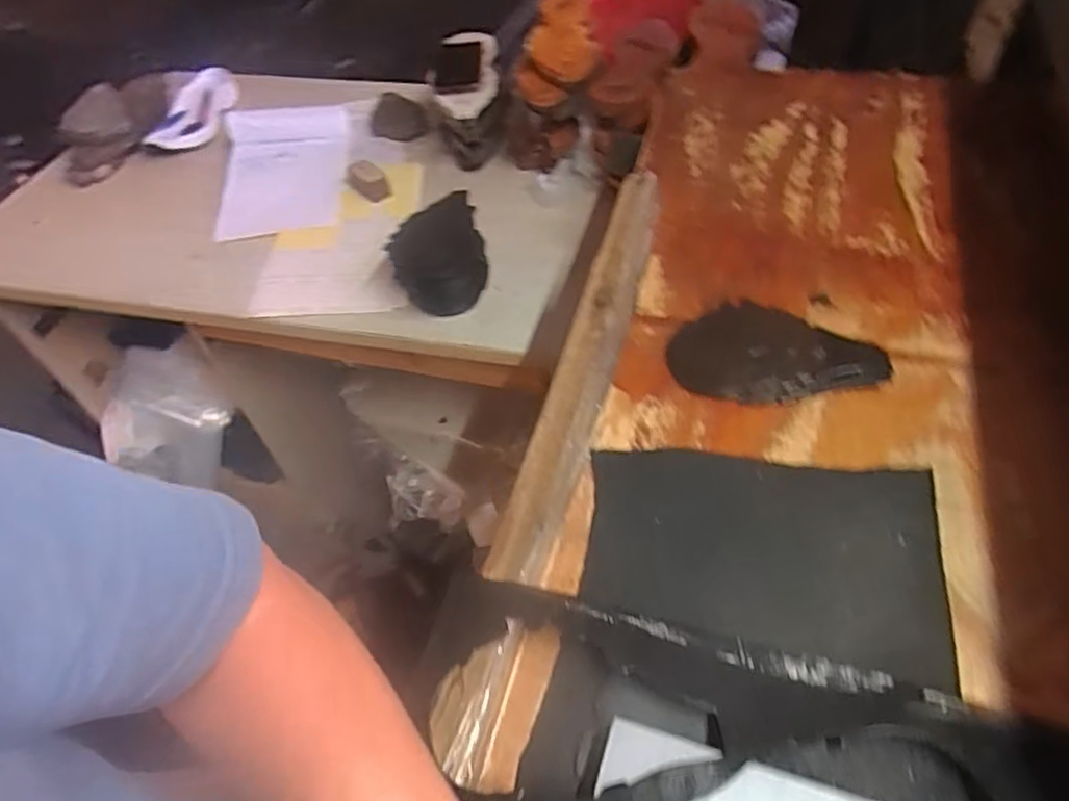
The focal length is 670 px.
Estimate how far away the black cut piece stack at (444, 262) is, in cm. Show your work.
Endpoints: (426, 206), (463, 314)
Actual span ≈ 15.0 cm
Span in pixels = sqrt((463 - 426)^2 + (314 - 206)^2) = 114 px
Distance from the camera = focal length * actual span / span in pixels = 670 * 15.0 / 114 = 88.2 cm
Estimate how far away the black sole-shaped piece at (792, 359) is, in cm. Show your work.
Endpoints: (668, 339), (891, 376)
Actual span ≈ 18.0 cm
Span in pixels = sqrt((891 - 668)^2 + (376 - 339)^2) = 226 px
Distance from the camera = focal length * actual span / span in pixels = 670 * 18.0 / 226 = 53.4 cm
